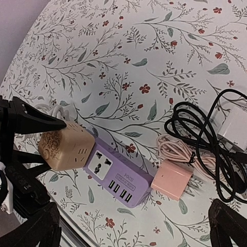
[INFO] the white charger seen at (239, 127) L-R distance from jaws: 12.8 cm right
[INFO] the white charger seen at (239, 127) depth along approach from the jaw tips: 10.1 cm
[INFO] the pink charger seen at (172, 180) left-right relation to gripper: right
